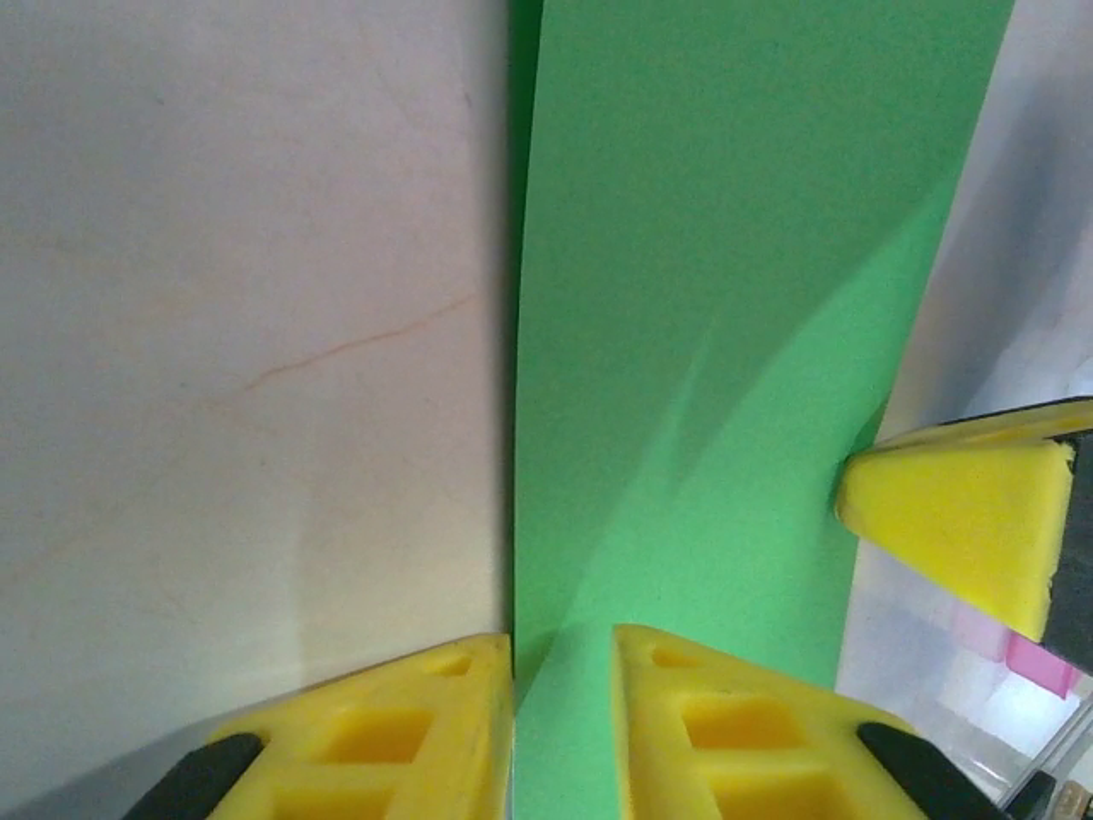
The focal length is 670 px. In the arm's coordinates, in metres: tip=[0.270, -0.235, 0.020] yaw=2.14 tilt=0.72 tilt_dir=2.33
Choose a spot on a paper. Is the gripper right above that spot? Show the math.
Paper: at (735, 342)
Spot straight below the gripper: (545, 649)
Gap right in the picture ~ 0.038 m
Gap up in the picture ~ 0.039 m
Picture right, in the arm's axes = (cos(yaw), sin(yaw)) = (cos(2.14), sin(2.14)) = (-0.539, 0.842)
Picture up, in the arm's axes = (-sin(yaw), cos(yaw)) = (-0.842, -0.539)
Move = gap right * picture right + gap up * picture up = 0.038 * (-0.539, 0.842) + 0.039 * (-0.842, -0.539) = (-0.053, 0.011) m
Target = tip + move = (0.270, -0.235) + (-0.053, 0.011) = (0.217, -0.224) m
Distance to move = sqrt((-0.053)**2 + 0.011**2) = 0.054 m
Lined up (within 0.02 m)? 0.054 >= 0.02, so no
